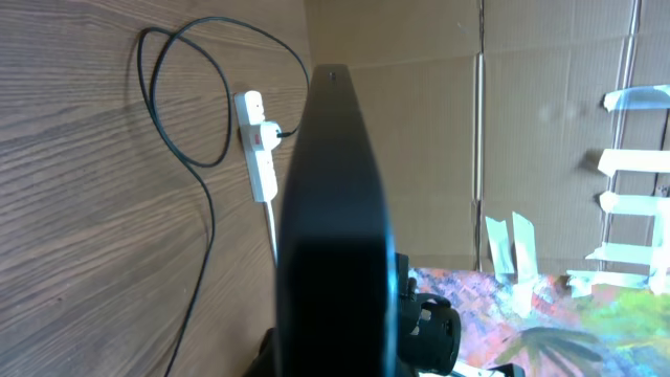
(1) Length of the straight line joining the spot at pixel <573, 259> and the spot at pixel <401, 133>? Give it in cm. Return JSON.
Solution: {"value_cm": 57.6}
(2) Give the 3D distance separating the spot at pixel <121, 194> and the spot at pixel <222, 280>. Give it in cm. Return JSON.
Solution: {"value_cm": 23.3}
(3) I want the one farther from the camera, the spot at pixel <36, 43> or the spot at pixel <401, 133>. Return JSON.
Solution: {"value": "spot at pixel <401, 133>"}
